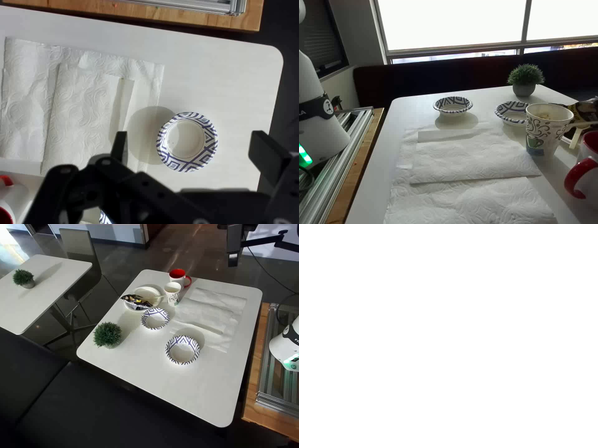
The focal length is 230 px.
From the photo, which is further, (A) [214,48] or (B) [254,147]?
(A) [214,48]

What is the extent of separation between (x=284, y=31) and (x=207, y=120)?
21.87 inches

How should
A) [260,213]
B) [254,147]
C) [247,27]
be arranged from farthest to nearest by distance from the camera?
[247,27] → [254,147] → [260,213]

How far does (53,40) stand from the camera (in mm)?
521

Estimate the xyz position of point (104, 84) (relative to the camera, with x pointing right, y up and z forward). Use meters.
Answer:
(-0.108, 0.066, 0.543)

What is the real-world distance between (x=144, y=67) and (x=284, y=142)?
2.281 ft

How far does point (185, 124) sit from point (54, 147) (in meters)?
0.328

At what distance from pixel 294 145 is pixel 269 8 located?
530 mm

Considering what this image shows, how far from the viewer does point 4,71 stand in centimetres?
52.0

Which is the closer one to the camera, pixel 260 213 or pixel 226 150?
pixel 260 213

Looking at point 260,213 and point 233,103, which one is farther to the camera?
point 233,103

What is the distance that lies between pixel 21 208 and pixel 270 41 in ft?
3.045

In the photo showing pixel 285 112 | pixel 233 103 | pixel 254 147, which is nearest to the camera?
pixel 254 147

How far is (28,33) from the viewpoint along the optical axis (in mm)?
515

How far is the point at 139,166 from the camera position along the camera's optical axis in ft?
1.905

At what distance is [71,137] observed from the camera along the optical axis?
0.553 meters

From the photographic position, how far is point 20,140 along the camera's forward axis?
545mm

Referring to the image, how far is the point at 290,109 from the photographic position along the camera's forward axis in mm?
895

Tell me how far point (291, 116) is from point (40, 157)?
89.4 centimetres

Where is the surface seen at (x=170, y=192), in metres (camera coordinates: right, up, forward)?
(0.008, -0.031, 0.087)

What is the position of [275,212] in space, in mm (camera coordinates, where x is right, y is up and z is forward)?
(40, -32, 74)

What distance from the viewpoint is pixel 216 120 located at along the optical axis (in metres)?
0.581

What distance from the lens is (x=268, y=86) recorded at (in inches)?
22.90
